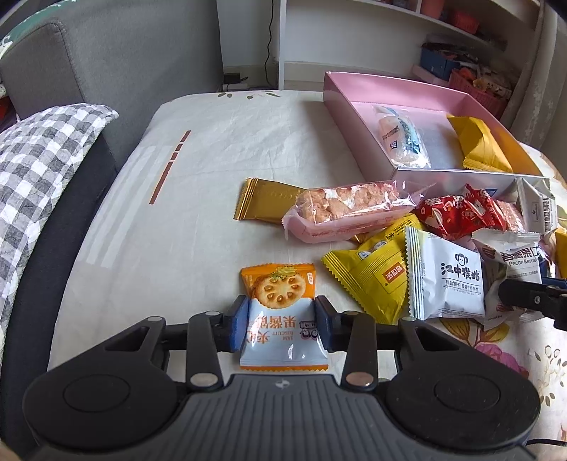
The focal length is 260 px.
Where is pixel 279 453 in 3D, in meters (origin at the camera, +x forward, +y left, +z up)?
(0.036, 0.000, -0.038)

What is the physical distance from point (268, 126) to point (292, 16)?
0.928 meters

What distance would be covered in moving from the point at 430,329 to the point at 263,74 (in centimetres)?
114.5

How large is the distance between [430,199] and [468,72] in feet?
3.088

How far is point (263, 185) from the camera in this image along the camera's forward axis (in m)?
0.213

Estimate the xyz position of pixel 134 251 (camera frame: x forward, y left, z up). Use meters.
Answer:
(0.184, 0.115, -0.009)

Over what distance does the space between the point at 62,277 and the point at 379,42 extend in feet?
4.237

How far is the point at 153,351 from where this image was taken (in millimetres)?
69

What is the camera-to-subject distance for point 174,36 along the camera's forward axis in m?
0.434

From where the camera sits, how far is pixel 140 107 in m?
0.385

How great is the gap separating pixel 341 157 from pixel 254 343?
0.627 ft

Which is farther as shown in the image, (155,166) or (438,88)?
(438,88)

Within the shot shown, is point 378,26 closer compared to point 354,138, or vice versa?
point 354,138

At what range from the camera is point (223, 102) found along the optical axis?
0.303m

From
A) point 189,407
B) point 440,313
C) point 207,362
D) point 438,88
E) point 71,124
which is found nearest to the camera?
point 189,407

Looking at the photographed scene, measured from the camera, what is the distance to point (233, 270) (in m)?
0.178

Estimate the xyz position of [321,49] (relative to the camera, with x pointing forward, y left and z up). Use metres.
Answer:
(0.912, -0.172, 0.823)

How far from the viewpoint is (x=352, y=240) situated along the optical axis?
188 mm

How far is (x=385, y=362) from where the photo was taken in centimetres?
14.4

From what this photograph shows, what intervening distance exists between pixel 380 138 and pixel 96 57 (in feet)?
1.305

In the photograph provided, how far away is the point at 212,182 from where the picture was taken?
22.2 cm

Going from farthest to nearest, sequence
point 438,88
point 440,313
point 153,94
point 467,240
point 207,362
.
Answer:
point 153,94
point 438,88
point 467,240
point 440,313
point 207,362
